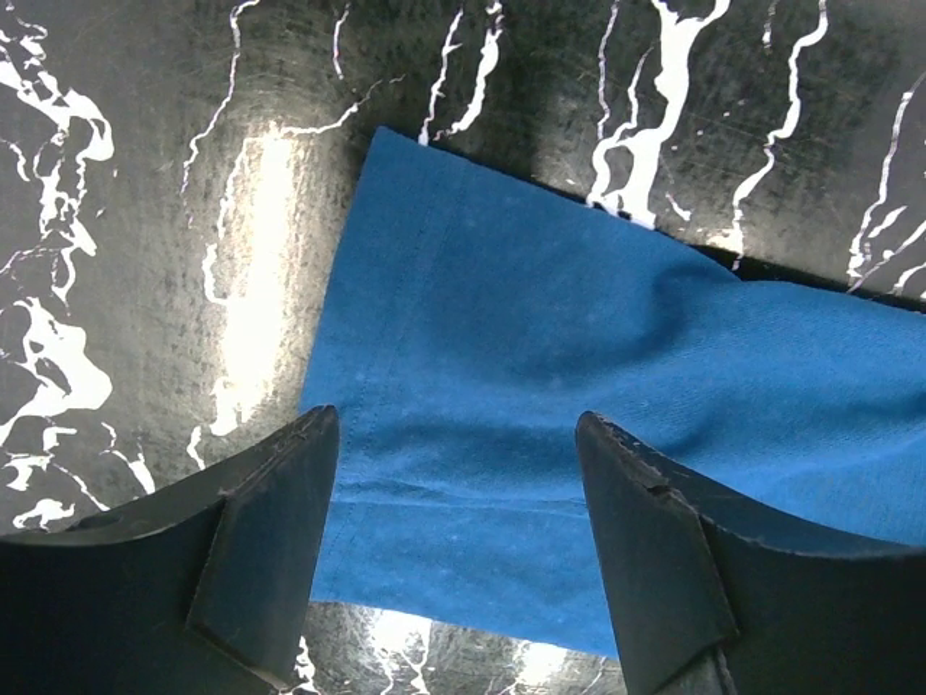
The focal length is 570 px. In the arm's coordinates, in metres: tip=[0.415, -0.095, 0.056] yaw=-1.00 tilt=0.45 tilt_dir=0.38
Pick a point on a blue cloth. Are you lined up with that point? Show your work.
Blue cloth: at (497, 310)
Where the gripper would land: (450, 377)
Offset right in the image ≈ 0.014 m
Offset up in the image ≈ 0.021 m
Image right, in the arm's axes = (cos(yaw), sin(yaw)) = (cos(-1.00), sin(-1.00)) = (0.540, -0.841)
Image up, in the arm's axes = (-sin(yaw), cos(yaw)) = (0.841, 0.540)
Move = offset right * image right + offset up * image up = 0.014 * (0.540, -0.841) + 0.021 * (0.841, 0.540) = (0.025, 0.000) m
Goal = tip + move = (0.415, -0.095) + (0.025, 0.000) = (0.440, -0.095) m
Length of the move = sqrt(0.025^2 + 0.000^2) = 0.025 m
Lined up (within 0.02 m)? 0.025 >= 0.02, so no
